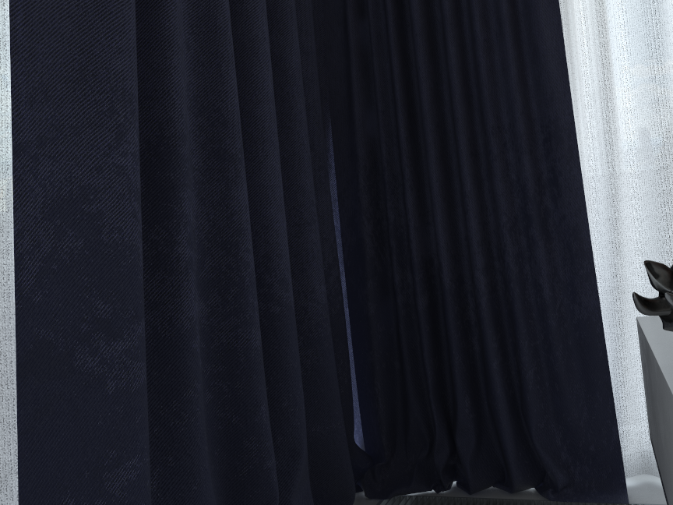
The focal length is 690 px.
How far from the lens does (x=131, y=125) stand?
1.07 meters

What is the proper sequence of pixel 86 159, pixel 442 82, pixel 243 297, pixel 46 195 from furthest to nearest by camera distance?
pixel 442 82 → pixel 243 297 → pixel 86 159 → pixel 46 195

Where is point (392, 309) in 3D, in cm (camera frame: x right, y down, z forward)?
(16, 16, 200)

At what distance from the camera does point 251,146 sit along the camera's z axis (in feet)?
4.88

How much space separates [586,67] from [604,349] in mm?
763

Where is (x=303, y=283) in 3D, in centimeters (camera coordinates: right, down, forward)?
(-8, 7, 169)

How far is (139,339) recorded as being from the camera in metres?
1.06

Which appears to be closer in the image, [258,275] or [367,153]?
[258,275]

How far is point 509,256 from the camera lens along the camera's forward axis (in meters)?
1.80

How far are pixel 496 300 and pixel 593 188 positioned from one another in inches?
16.0

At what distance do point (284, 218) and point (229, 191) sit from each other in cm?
22

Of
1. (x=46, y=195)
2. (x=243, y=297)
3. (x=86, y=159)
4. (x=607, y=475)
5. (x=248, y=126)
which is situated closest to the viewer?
(x=46, y=195)

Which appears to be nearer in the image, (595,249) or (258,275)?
(258,275)

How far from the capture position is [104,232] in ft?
3.35

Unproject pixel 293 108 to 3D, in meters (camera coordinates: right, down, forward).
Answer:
(-0.11, -0.35, 1.67)

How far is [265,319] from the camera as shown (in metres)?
1.50

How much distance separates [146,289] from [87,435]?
0.29 m

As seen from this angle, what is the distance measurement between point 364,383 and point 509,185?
0.69 meters

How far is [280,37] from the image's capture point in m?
1.67

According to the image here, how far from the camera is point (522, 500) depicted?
1.76 m

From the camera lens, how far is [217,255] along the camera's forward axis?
133cm

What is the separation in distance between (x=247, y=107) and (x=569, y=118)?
0.85 m

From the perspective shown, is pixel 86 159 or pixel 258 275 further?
pixel 258 275
